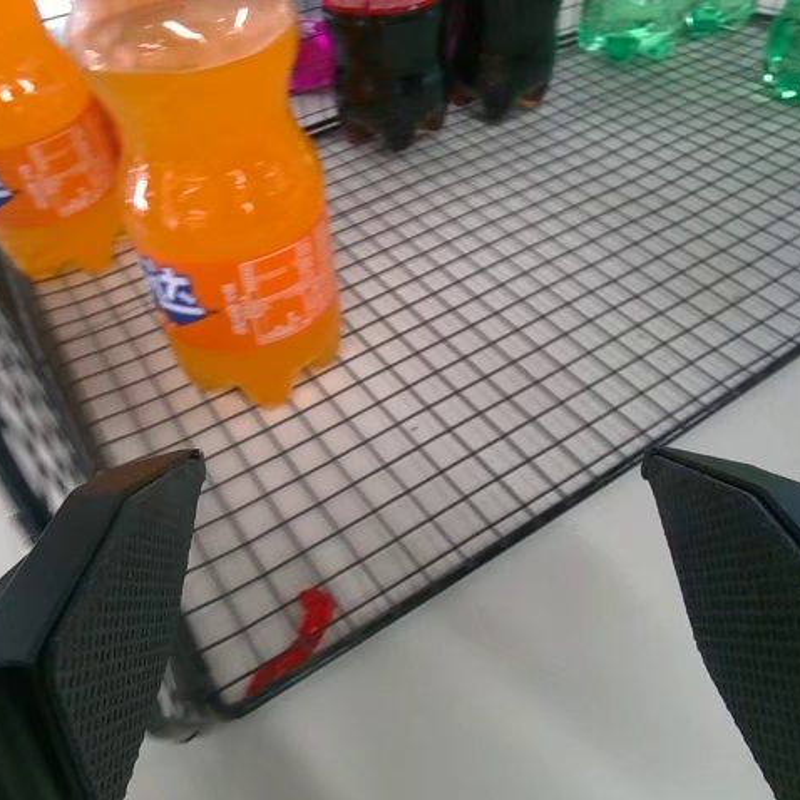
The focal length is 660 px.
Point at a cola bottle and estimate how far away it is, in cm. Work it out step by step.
Pixel: (389, 41)
Edge pixels: (337, 75), (444, 73)
Apparent span = √((444 − 337)² + (75 − 73)²) = 107 px
Physical span ≈ 5.3 cm
Distance from the camera = focal length × physical span ÷ apparent span = 660 × 5.3 ÷ 107 = 32.7 cm
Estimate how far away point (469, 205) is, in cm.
31.8
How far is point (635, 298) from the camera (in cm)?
26.5
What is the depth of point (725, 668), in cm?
8.2
